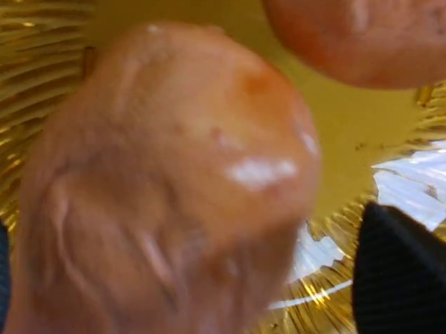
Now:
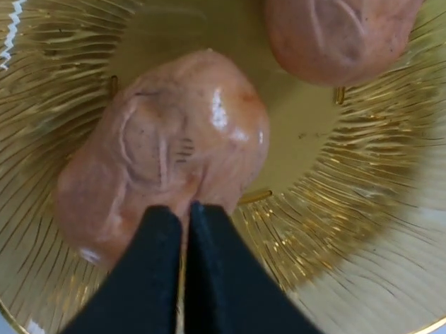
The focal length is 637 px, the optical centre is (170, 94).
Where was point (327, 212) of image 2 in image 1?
hidden
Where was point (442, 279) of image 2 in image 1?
out of view
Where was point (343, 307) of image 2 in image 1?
out of view
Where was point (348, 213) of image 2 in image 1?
hidden
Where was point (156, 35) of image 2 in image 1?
out of view
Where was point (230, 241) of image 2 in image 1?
on the gripper
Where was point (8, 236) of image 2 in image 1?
out of view
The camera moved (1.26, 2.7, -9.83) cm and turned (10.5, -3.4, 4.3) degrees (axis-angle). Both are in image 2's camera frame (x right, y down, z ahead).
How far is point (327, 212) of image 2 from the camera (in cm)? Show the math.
In image 1: hidden, so can't triangulate
Depth: about 28.7 cm
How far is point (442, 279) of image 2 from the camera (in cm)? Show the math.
In image 1: out of view, so can't triangulate
Depth: about 27.0 cm
